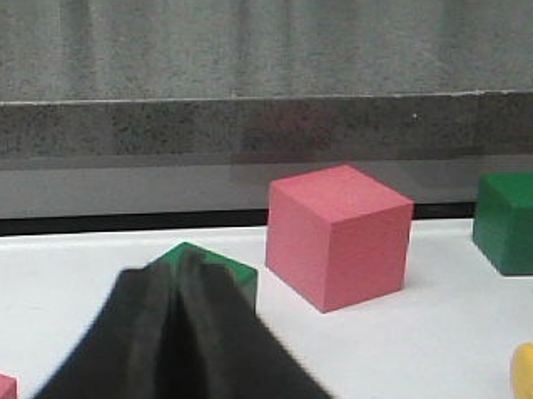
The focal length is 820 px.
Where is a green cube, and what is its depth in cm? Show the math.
Location: (528, 229)
Endpoints: (532, 172), (532, 274)
Size in the image = 274 − 172 = 102 px
True size ≈ 6.5 cm
Depth = focal length × true size ÷ size in the image = 820 × 6.5 ÷ 102 = 52.3 cm
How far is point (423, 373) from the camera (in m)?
0.42
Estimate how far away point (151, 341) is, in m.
0.09
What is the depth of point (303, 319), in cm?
46.3
